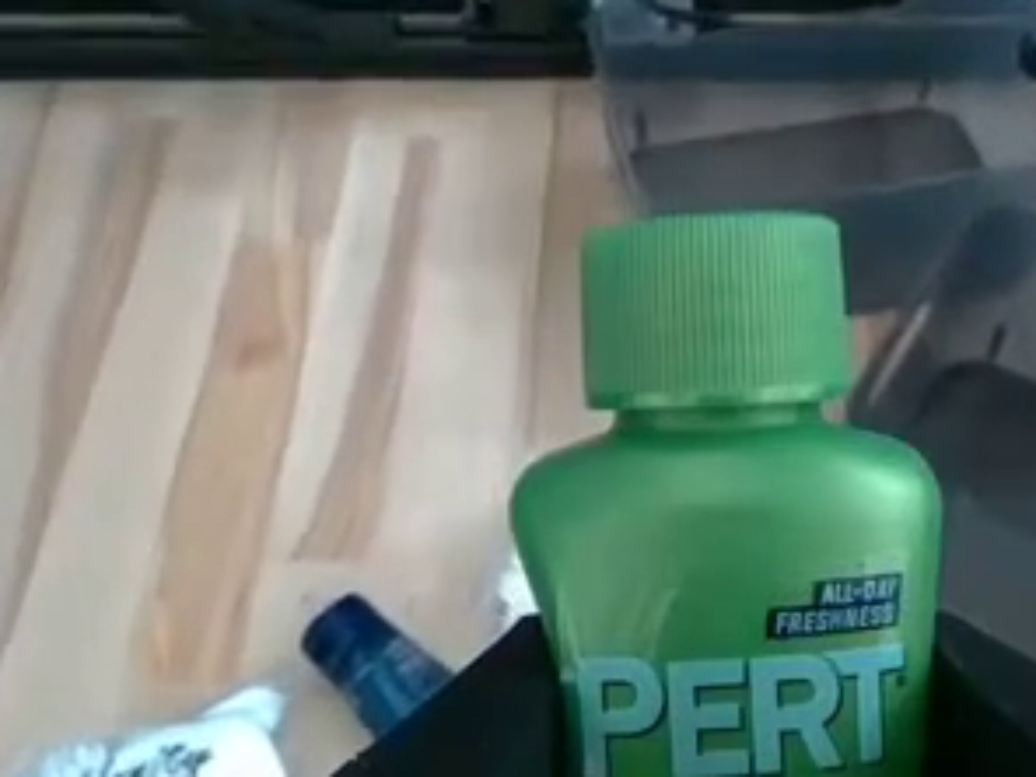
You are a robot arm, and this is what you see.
Splitting the image down the middle and listing items per half, on which half's list, left or right, does the cap near x=712, y=285 not appear?
left
If the robot was trying to centre the bottle near x=729, y=530, did its aim overshoot to the left?
yes
